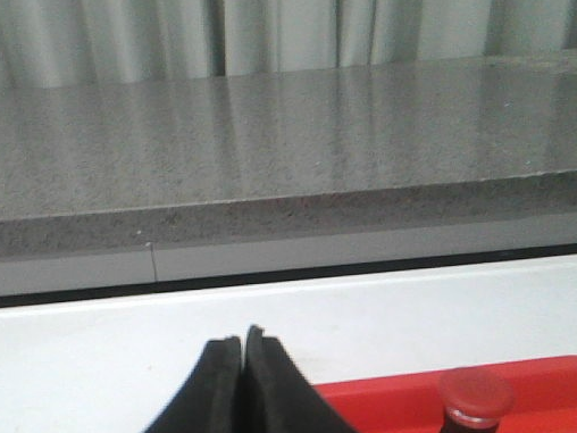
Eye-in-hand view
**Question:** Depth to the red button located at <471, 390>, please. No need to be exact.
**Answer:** 0.31 m

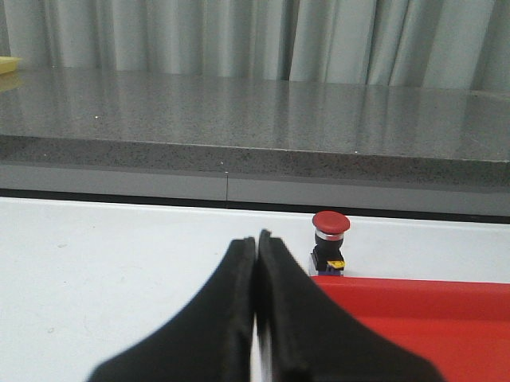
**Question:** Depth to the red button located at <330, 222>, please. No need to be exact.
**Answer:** 0.40 m

